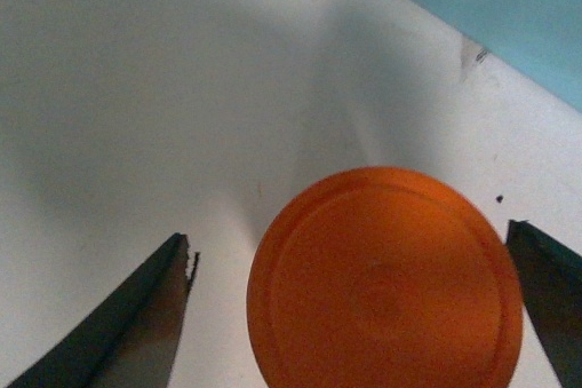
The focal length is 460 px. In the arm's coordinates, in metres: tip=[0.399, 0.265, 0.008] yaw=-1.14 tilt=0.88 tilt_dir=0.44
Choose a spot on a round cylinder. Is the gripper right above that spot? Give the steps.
Round cylinder: pixel (385, 291)
Where the gripper would land: (327, 238)
Error right in the picture ≈ 0.009 m
Error up in the picture ≈ -0.012 m
Picture right, in the arm's axes = (cos(yaw), sin(yaw)) = (cos(-1.14), sin(-1.14)) = (0.418, -0.909)
Picture up, in the arm's axes = (-sin(yaw), cos(yaw)) = (0.909, 0.418)
Move = error right · picture right + error up · picture up = 0.009 · (0.418, -0.909) + (-0.012) · (0.909, 0.418) = (-0.007, -0.013) m
Target = tip + move = (0.399, 0.265) + (-0.007, -0.013) = (0.392, 0.252) m
Distance to move = √((-0.007)² + (-0.013)²) = 0.015 m
Lined up (within 0.02 m)? 0.015 < 0.02, so yes
